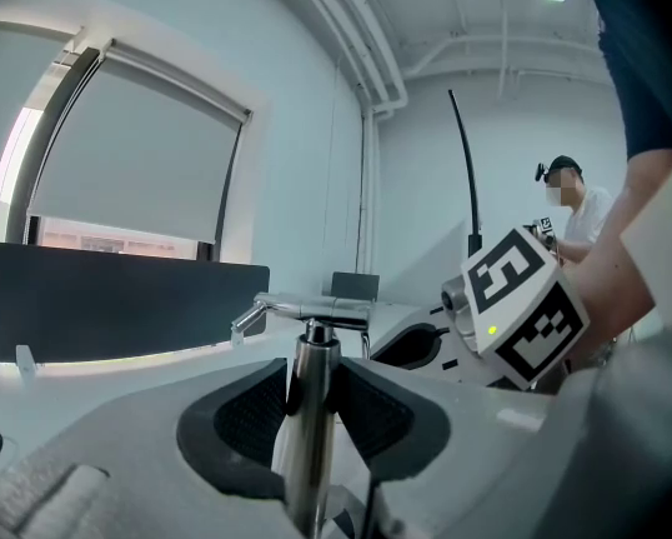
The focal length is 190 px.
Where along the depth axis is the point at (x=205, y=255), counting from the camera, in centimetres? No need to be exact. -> Its depth is about 72cm.
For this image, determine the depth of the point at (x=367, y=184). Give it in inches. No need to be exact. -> It's about 63in away.
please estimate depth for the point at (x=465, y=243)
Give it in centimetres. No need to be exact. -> Maybe 147cm.
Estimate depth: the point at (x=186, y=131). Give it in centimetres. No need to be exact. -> Depth: 51cm.
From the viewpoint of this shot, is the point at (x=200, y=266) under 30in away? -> Yep.
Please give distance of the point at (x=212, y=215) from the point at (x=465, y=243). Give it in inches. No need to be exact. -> Approximately 72in.
